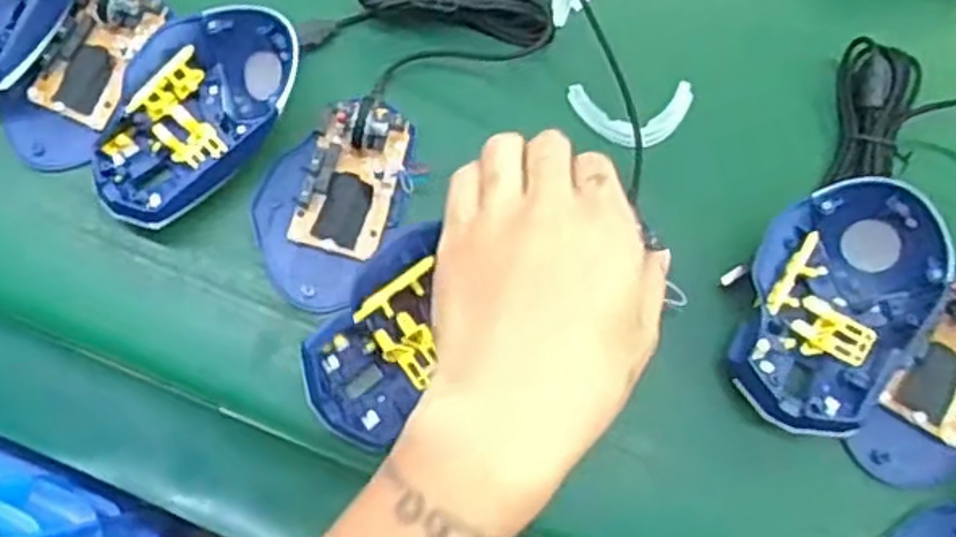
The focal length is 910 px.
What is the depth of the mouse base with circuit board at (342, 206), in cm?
45.2
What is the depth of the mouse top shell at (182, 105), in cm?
45.8
